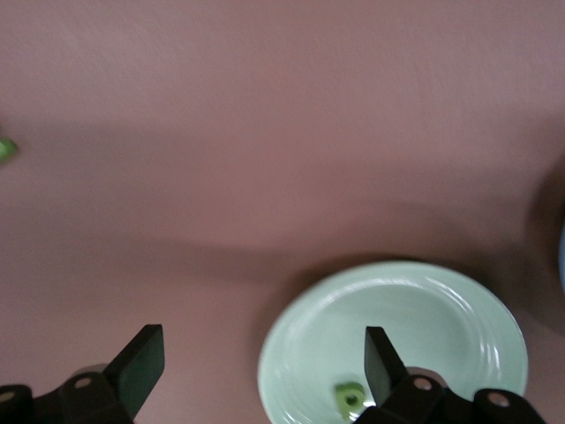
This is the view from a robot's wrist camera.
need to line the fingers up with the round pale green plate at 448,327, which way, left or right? right
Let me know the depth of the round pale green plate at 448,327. 26.7 centimeters
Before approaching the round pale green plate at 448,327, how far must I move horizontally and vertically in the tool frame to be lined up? 13.8 centimeters to the right and 3.4 centimeters down
